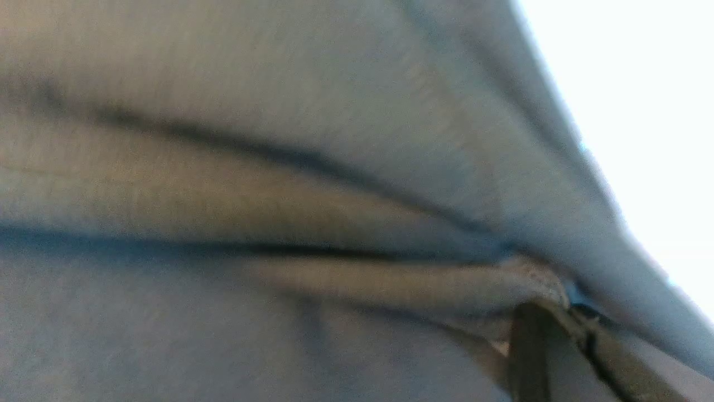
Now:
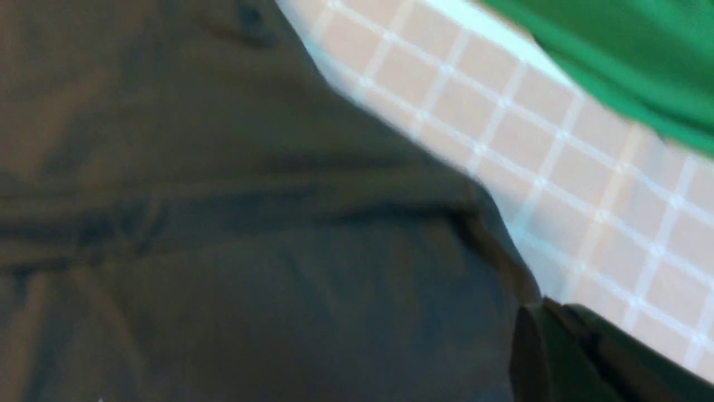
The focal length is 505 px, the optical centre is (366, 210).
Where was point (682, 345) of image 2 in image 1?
out of view
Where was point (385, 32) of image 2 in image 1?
out of view
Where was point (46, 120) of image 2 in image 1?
out of view
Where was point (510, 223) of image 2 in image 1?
out of view
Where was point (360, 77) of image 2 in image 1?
out of view
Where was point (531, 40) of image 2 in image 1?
out of view
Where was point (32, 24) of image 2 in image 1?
out of view
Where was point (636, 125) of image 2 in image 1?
out of view
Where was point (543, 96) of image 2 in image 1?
out of view
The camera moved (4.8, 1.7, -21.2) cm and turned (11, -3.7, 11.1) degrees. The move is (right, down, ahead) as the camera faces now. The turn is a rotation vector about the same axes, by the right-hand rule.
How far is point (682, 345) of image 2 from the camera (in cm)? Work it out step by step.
Same point in image 1: out of view, so can't triangulate
Estimated depth ≈ 33.7 cm
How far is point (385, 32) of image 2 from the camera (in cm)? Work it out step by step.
Same point in image 1: out of view, so can't triangulate
Estimated depth ≈ 36.7 cm
